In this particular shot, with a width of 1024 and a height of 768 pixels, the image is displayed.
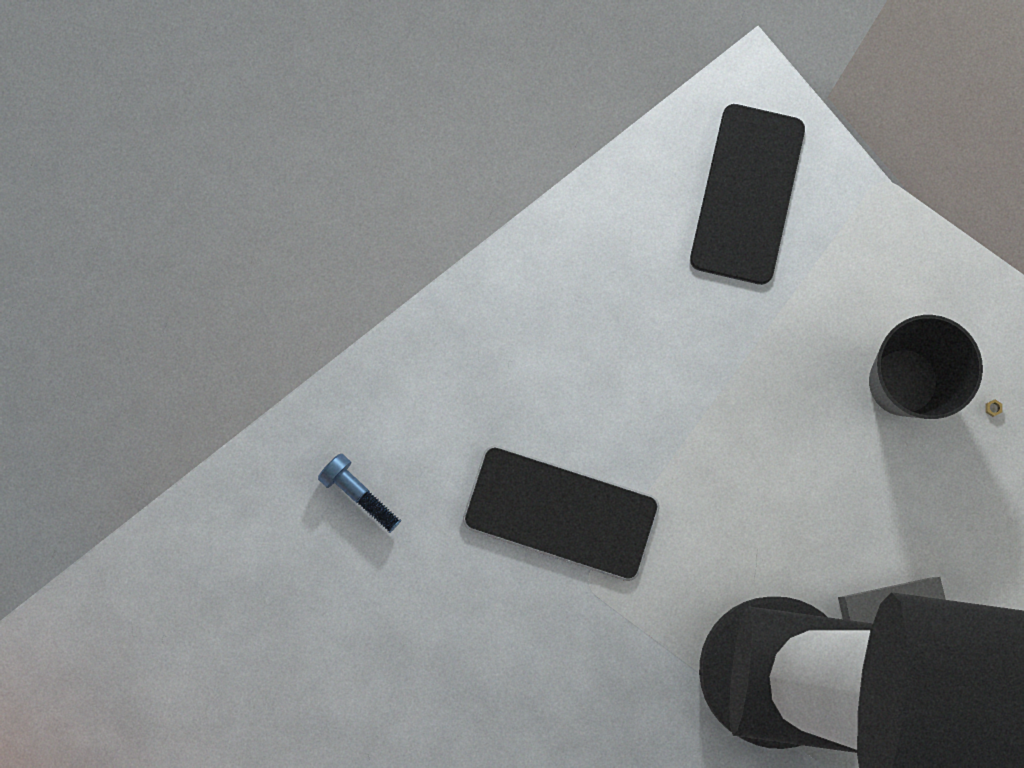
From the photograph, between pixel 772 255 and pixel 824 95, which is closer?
pixel 772 255

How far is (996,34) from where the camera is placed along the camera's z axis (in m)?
1.781

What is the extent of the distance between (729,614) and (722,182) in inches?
14.80

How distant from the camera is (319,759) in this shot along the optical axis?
1.405 m

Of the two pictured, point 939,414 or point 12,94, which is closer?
point 939,414

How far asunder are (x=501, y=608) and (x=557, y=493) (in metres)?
0.109

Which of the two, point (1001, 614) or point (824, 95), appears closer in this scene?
point (1001, 614)

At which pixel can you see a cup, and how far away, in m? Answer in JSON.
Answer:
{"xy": [926, 368], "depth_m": 1.443}

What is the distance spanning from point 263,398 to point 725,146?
987mm

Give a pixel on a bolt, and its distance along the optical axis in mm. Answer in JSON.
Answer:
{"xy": [356, 491], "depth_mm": 1411}

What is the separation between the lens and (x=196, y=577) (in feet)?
4.675

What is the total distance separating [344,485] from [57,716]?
0.311 m

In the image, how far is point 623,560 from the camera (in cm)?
141.8

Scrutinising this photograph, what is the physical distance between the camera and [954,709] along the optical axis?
2.364 feet

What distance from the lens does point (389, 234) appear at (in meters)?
2.299

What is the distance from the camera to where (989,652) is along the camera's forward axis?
0.731 m

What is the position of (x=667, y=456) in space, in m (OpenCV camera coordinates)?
(0.134, 0.063, 1.438)

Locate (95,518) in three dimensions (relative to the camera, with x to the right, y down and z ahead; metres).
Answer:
(-0.562, 0.181, 2.248)

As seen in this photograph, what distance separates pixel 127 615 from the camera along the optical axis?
142.1 cm
